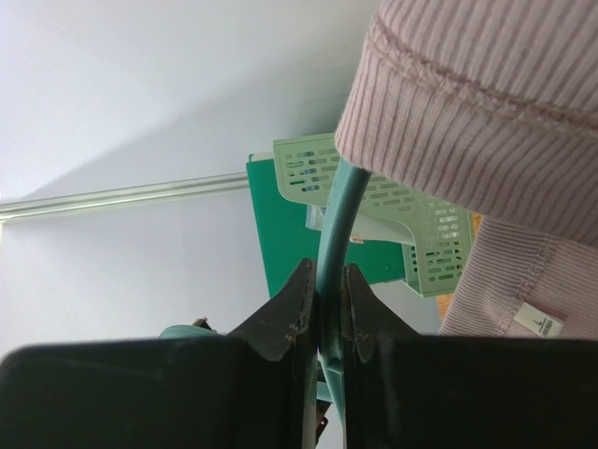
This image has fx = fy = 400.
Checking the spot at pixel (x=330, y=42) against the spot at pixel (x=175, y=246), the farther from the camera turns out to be the spot at pixel (x=175, y=246).
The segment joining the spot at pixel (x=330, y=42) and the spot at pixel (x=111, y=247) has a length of 0.69 metres.
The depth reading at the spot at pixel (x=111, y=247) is 0.95 metres.
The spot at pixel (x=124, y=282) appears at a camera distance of 0.93 metres.
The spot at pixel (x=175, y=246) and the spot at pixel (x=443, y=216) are 0.61 metres apart.
